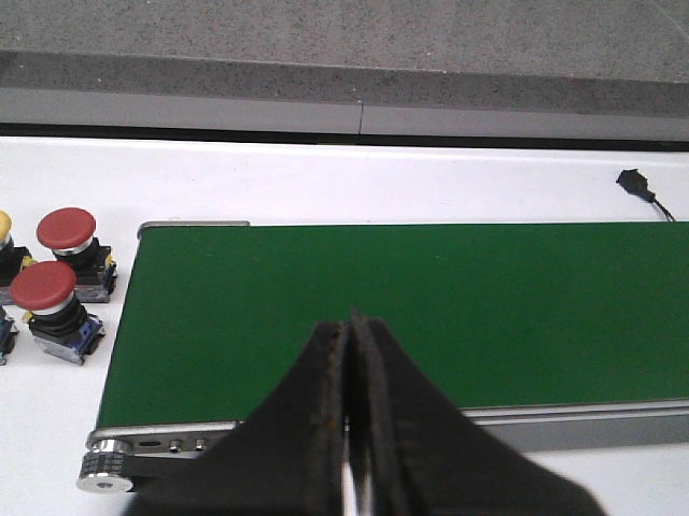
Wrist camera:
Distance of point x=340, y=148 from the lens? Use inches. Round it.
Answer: Close to 23 in.
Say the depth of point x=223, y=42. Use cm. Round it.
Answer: Roughly 52 cm from the viewpoint.
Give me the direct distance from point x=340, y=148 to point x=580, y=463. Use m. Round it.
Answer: 0.37 m or so.
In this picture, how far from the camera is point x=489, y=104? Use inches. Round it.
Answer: About 22 in.
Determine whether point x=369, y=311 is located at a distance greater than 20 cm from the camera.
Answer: yes
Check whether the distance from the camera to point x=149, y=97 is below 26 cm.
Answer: no
